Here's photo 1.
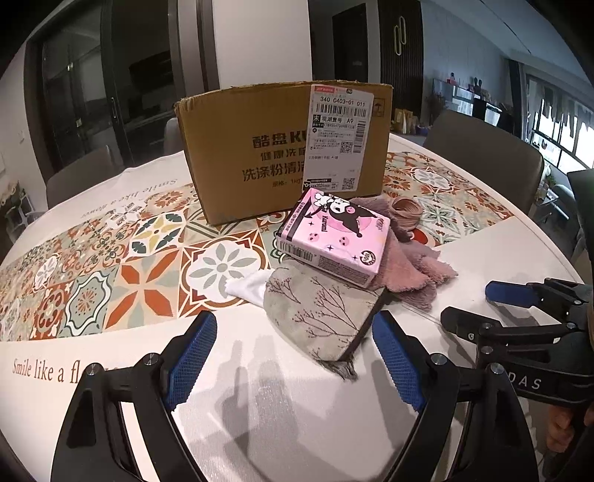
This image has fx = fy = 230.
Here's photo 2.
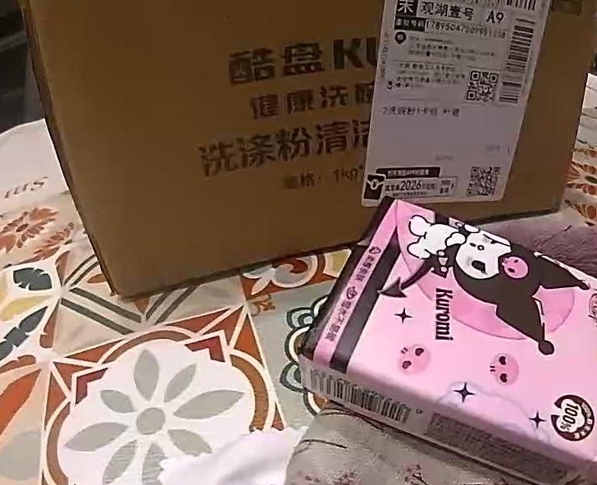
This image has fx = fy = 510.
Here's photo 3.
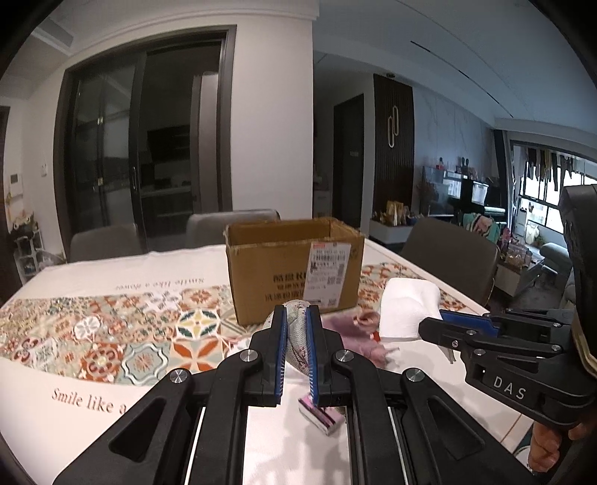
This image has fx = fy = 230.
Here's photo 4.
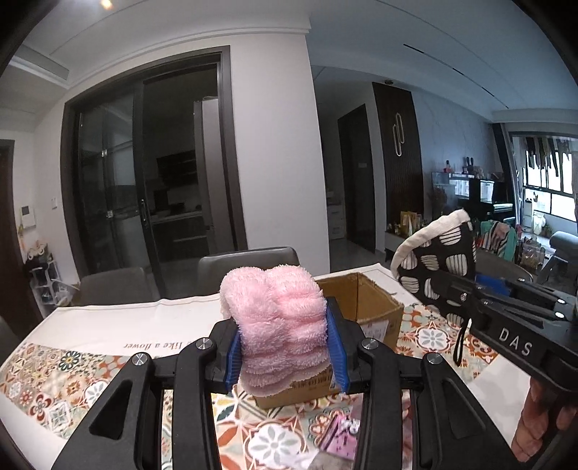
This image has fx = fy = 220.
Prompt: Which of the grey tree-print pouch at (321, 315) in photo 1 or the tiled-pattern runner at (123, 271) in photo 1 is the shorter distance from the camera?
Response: the grey tree-print pouch

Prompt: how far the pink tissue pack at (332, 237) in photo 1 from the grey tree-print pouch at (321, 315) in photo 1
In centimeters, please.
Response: roughly 5.2 cm

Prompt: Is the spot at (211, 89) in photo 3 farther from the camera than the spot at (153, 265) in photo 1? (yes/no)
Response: yes

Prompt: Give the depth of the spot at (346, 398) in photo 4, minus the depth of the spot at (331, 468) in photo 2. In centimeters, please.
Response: 18.1 cm

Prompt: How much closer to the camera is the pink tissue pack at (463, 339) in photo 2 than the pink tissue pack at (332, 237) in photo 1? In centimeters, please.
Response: 4.6 cm

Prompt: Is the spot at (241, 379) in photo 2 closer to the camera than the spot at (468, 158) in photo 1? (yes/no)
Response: yes

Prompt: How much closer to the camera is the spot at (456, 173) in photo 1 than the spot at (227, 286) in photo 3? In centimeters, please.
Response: 14.2 cm

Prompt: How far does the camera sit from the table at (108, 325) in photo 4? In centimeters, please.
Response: roughly 49.6 cm

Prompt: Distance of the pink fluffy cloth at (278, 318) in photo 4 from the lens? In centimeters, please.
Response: roughly 8.9 cm

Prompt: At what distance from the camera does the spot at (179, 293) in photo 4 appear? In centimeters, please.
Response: roughly 241.3 cm

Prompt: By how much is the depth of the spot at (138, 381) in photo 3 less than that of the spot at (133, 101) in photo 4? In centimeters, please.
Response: 89.6 cm

